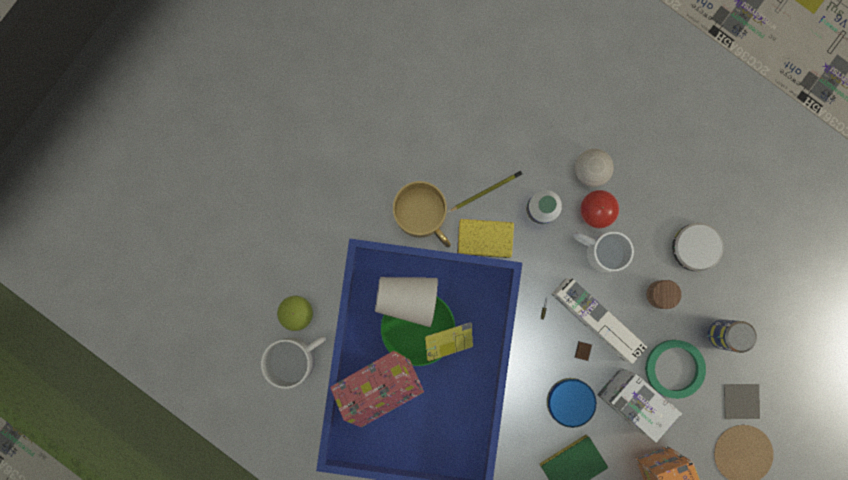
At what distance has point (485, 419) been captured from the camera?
2150mm

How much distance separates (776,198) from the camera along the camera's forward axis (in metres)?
2.170

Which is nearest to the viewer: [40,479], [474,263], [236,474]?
[474,263]

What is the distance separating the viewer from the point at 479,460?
2.147 m

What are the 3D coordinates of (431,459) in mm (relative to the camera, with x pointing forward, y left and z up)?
(2147, -13, -386)

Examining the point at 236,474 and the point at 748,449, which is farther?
the point at 236,474

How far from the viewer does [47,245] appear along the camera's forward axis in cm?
216.7

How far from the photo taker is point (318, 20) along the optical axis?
2184 mm

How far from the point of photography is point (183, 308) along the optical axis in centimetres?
216.2

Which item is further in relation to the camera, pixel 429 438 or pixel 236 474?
pixel 236 474

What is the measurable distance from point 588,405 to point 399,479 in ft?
1.151

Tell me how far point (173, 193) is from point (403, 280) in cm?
44.8

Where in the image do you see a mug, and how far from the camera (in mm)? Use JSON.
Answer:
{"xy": [289, 361], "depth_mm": 2154}

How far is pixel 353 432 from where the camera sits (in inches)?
84.61

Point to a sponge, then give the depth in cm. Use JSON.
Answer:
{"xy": [485, 238], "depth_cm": 212.8}

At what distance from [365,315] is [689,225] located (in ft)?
1.934

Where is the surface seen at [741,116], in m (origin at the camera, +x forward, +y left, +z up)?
(2.177, -0.566, 0.220)

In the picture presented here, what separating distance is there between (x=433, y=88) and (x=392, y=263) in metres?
0.321

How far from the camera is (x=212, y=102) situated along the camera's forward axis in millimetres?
2178
